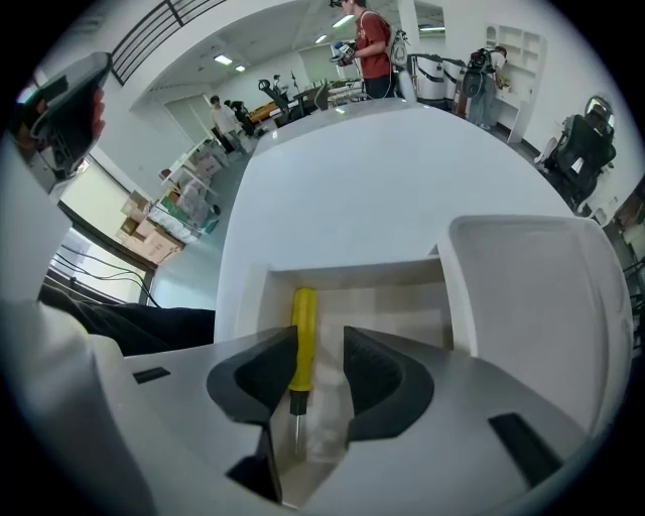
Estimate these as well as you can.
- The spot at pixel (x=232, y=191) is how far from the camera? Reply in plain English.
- The distance from the camera to the spot at pixel (x=232, y=191) is 173.3 centimeters.
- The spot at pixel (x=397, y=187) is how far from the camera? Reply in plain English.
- The distance from the camera to the spot at pixel (x=397, y=187) is 19.0 centimeters.
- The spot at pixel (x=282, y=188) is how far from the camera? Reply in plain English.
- The distance from the camera to the spot at pixel (x=282, y=188) is 26.0 centimeters.
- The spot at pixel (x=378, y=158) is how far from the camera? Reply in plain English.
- The distance from the camera to the spot at pixel (x=378, y=158) is 23.1 centimeters.
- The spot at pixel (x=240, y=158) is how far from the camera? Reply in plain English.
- The distance from the camera to the spot at pixel (x=240, y=158) is 241.5 centimeters.
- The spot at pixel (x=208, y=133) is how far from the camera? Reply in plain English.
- The distance from the camera to the spot at pixel (x=208, y=133) is 281.1 centimeters.
